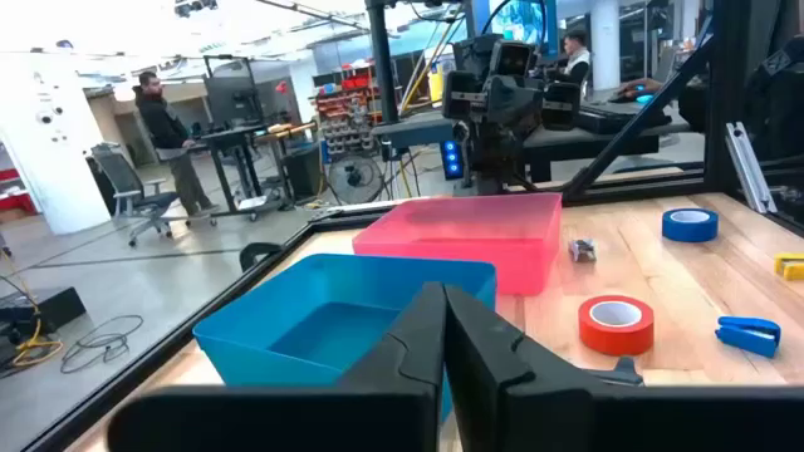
Tell me the sideways distance I'd have to cover to line up with the blue stapler. Measure in centimetres. Just the number. Count right as positive.
26.3

Tell me the sideways distance I'd have to cover to line up with the red tape roll. Measure in centimetres. Just the number. Use signs: + is right.
18.2

What's the remaining forward stroke to the red tape roll (centimetres)? Just the number.
22.5

